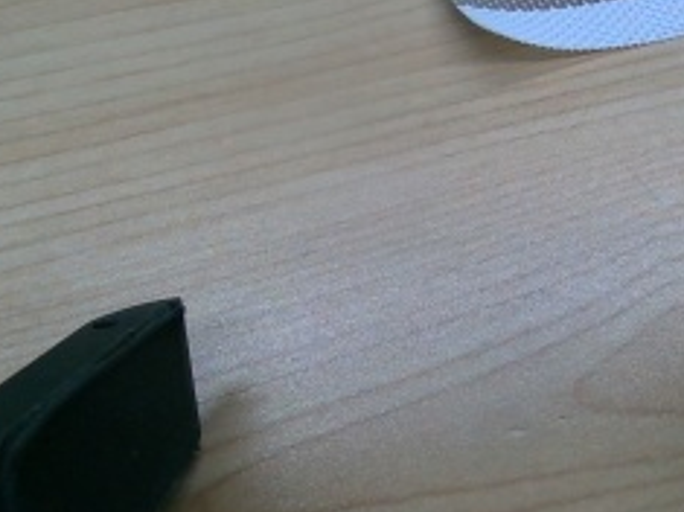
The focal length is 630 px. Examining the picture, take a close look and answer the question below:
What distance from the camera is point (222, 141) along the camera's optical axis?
129 millimetres

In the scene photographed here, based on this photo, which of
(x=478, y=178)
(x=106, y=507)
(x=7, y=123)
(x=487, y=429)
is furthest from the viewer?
(x=7, y=123)

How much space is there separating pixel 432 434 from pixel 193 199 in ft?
0.205

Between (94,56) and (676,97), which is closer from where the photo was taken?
(676,97)

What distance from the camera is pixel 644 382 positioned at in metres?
0.095

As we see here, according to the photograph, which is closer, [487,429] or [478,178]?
[487,429]

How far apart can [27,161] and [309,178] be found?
55 mm

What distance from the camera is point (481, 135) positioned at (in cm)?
12.2

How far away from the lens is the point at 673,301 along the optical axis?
0.101m

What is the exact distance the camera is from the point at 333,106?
0.130m

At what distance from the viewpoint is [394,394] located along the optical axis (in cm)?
10.0

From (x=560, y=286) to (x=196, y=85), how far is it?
3.32 inches

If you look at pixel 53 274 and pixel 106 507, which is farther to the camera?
pixel 53 274

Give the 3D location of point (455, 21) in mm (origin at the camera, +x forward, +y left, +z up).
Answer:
(138, -25, 51)

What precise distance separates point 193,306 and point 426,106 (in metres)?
0.059

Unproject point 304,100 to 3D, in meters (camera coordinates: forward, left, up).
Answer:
(0.132, 0.007, 0.031)

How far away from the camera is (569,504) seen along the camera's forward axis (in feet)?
0.288

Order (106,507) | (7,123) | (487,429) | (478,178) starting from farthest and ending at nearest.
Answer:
(7,123)
(478,178)
(487,429)
(106,507)

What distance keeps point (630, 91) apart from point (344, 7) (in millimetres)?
64

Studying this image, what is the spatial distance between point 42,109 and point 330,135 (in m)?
0.060

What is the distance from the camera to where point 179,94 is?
13.7 cm

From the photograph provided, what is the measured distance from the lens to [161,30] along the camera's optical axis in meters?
0.146

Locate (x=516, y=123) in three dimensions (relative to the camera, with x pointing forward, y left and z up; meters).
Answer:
(0.122, -0.035, 0.026)
